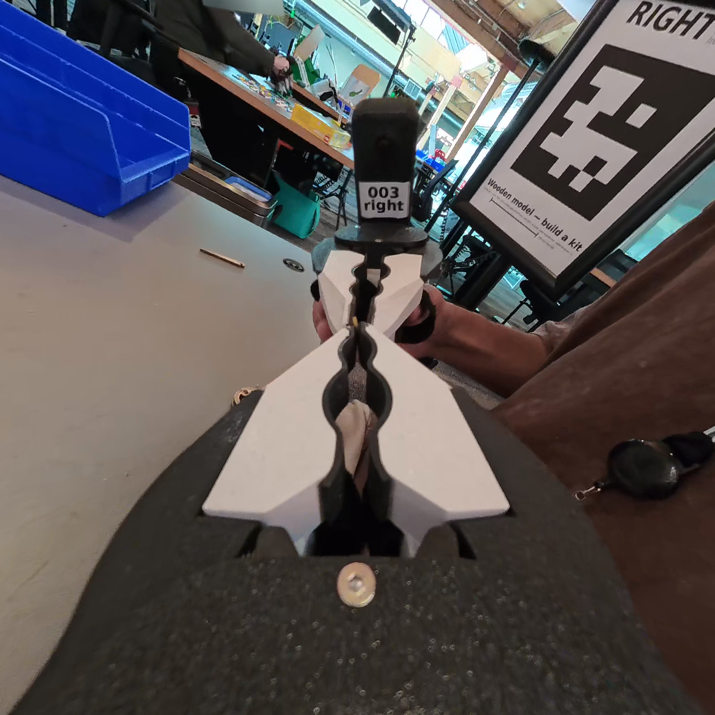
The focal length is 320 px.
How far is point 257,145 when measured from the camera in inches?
57.93

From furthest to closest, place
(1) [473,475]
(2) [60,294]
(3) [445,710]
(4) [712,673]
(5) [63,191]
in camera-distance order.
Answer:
(5) [63,191] → (2) [60,294] → (4) [712,673] → (1) [473,475] → (3) [445,710]

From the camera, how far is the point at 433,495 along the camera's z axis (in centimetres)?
6.6

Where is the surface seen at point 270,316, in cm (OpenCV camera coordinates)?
(-9.9, -4.7, 36.9)

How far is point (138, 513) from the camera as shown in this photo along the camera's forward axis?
0.210ft

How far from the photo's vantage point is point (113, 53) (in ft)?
5.133

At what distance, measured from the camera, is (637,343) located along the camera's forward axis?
0.796 ft

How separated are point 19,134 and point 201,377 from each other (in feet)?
0.920

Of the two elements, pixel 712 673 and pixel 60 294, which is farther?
pixel 60 294

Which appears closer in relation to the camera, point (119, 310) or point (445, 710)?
point (445, 710)

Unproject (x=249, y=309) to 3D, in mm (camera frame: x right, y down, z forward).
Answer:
(-120, -53, 358)

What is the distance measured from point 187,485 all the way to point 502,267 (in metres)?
0.529

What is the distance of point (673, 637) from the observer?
15.1 centimetres

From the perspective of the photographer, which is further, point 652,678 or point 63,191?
point 63,191

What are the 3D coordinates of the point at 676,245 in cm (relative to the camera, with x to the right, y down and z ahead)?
(27.4, -9.7, 27.3)

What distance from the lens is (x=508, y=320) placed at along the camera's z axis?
3.456 meters

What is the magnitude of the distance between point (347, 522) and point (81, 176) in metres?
0.404

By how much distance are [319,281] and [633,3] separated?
519mm

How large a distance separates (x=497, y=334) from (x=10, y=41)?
2.207 feet

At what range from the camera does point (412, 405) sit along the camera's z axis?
9.1cm

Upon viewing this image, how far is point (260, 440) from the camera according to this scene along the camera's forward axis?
0.261ft

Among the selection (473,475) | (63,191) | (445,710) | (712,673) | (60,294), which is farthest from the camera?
(63,191)

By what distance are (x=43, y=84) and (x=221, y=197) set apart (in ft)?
3.908
